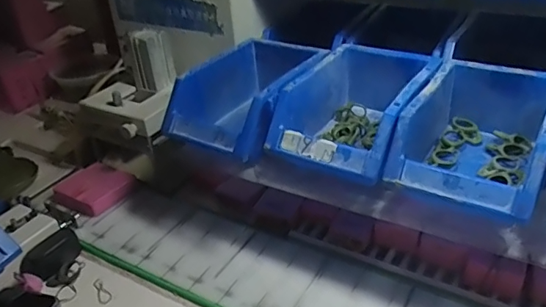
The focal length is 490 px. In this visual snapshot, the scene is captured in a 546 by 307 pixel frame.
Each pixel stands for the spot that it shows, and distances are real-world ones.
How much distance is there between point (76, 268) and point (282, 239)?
237 mm

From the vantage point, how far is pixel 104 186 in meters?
0.653

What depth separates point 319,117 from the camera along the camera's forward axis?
56.2 cm

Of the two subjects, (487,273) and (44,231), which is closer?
(487,273)

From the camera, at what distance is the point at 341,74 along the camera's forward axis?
1.900ft

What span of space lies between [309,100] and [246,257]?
0.189 meters

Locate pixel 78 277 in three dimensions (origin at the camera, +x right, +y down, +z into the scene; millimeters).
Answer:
(-217, 139, 545)

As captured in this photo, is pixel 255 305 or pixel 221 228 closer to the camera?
pixel 255 305

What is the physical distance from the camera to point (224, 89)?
611 millimetres

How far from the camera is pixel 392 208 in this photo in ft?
1.487

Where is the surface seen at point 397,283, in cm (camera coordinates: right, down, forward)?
(12.9, 13.5, 50.5)

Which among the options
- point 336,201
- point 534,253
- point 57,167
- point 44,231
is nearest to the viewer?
point 534,253

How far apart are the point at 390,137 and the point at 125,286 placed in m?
0.325

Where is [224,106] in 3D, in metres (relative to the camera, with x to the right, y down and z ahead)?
(-0.061, -0.059, 0.620)

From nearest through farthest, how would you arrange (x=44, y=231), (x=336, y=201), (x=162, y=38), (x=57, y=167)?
(x=336, y=201), (x=44, y=231), (x=162, y=38), (x=57, y=167)

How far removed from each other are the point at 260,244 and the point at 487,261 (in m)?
0.242

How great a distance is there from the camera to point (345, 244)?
0.550 m

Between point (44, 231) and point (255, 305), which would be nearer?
point (255, 305)

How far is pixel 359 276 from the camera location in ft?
1.691

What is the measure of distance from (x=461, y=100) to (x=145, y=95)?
1.415 ft

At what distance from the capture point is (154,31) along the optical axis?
67.3cm

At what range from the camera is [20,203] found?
61.6 cm

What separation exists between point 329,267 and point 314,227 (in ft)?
0.219
